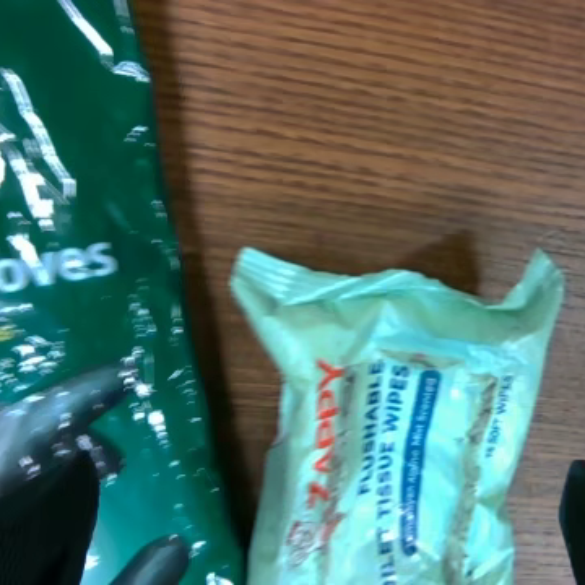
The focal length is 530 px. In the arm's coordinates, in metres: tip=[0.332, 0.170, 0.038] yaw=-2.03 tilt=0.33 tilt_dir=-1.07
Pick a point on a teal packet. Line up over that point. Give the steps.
Teal packet: at (408, 359)
Going straight down, the gripper lands at: (308, 428)
Gap right in the image ≈ 0.022 m
Gap up in the image ≈ 0.016 m
Image right, in the arm's axes = (cos(yaw), sin(yaw)) = (cos(-2.03), sin(-2.03)) = (-0.443, -0.896)
Image up, in the arm's axes = (-sin(yaw), cos(yaw)) = (0.896, -0.443)
Move = gap right * image right + gap up * image up = 0.022 * (-0.443, -0.896) + 0.016 * (0.896, -0.443) = (0.005, -0.027) m
New position = tip + move = (0.332, 0.170) + (0.005, -0.027) = (0.337, 0.143) m
Length of the move = sqrt(0.005^2 + (-0.027)^2) = 0.027 m
Lined up before moving (within 0.02 m)? 0.027 >= 0.02, so no
